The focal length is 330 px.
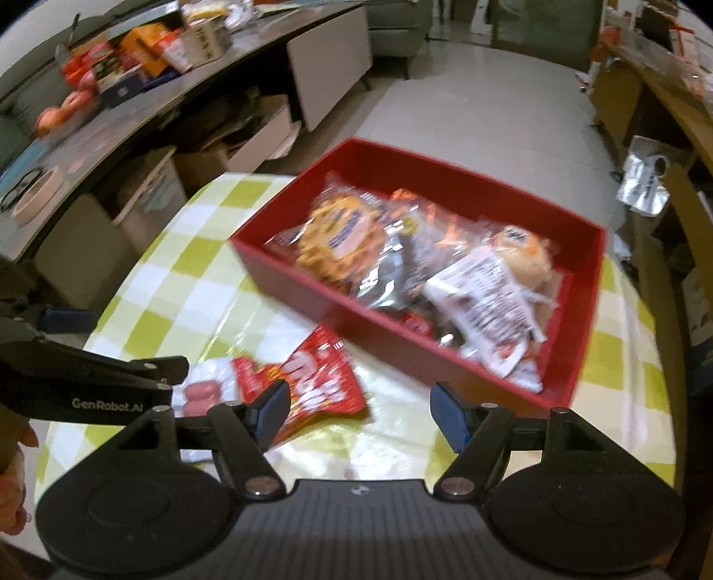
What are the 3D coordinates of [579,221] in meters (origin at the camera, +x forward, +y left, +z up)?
(0.235, -0.192, 0.076)

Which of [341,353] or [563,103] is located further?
[563,103]

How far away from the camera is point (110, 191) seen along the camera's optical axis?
16.56 inches

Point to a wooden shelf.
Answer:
(669, 116)

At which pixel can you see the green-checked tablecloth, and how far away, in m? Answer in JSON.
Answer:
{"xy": [187, 277], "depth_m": 0.328}

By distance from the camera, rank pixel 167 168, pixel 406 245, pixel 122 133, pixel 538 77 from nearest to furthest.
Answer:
pixel 406 245 < pixel 122 133 < pixel 167 168 < pixel 538 77

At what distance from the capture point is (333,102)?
82.3 cm

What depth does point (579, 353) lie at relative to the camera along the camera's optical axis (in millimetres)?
172

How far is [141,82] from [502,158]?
0.90 meters

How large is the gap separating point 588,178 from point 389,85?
83.3 centimetres

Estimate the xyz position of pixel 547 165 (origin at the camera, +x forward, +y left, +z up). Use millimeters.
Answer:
(769, -534, 408)

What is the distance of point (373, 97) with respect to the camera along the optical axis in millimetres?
1050

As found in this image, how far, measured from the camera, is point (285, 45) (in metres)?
0.54

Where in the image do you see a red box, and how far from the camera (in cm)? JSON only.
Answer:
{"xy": [312, 286], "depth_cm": 21.9}

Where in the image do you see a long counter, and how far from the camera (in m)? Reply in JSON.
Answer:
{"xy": [134, 112], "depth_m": 0.359}

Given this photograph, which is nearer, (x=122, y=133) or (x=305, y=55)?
(x=122, y=133)

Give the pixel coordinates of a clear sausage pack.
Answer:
[203, 395]

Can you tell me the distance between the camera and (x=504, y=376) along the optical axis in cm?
20.8

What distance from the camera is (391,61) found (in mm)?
1199

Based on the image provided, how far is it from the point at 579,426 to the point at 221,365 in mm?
266

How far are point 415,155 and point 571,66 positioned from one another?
7.078ft

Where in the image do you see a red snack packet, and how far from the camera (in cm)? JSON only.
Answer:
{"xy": [321, 379], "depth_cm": 23.2}

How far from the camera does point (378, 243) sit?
0.870ft
